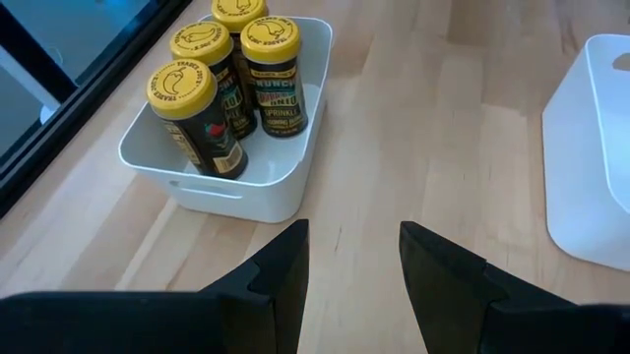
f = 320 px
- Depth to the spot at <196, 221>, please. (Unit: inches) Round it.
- That's 12 inches.
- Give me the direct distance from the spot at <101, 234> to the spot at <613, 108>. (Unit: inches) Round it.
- The distance is about 21 inches.
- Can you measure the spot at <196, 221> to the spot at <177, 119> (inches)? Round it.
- approx 4 inches
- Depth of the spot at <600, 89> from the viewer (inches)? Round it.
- Looks like 13 inches.
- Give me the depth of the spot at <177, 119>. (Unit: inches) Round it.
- 9 inches from the camera.
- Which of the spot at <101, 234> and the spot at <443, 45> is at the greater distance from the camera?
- The spot at <443, 45>, it's more distant.
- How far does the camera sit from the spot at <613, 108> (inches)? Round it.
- Roughly 13 inches.
